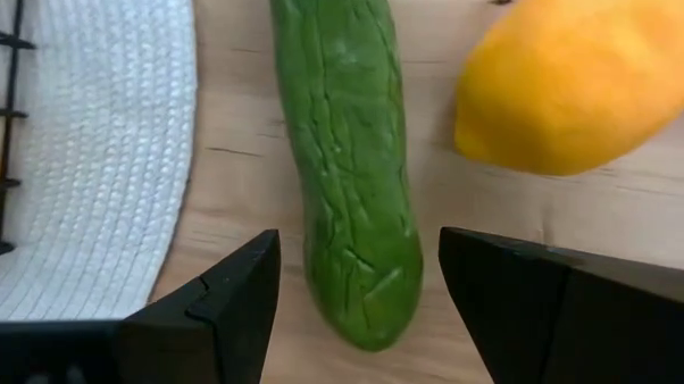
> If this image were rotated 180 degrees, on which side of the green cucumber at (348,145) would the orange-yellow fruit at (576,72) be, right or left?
left
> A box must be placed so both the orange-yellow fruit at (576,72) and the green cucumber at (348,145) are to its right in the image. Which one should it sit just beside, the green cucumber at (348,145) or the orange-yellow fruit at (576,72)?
the green cucumber
